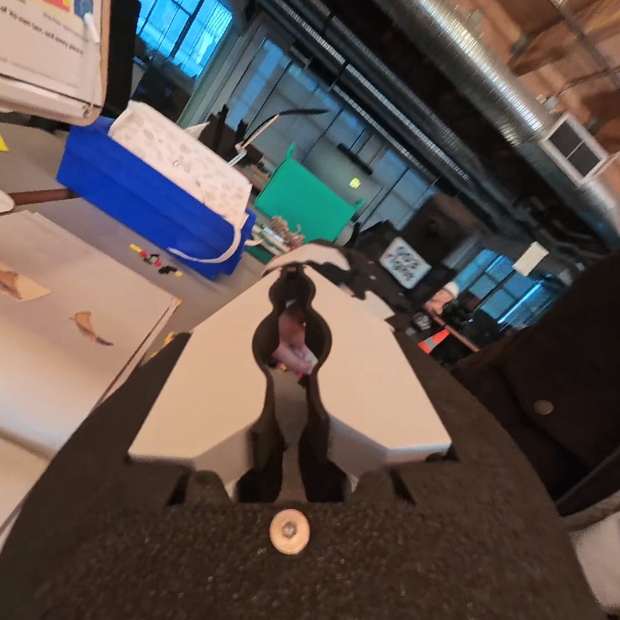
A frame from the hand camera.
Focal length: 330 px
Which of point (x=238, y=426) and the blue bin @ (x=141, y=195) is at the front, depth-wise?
point (x=238, y=426)

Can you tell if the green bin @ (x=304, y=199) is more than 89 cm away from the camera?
yes

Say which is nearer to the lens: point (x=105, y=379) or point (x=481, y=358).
point (x=105, y=379)

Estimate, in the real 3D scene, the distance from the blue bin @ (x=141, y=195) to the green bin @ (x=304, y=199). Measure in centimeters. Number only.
103.9

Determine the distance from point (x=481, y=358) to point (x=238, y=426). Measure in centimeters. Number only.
42.7

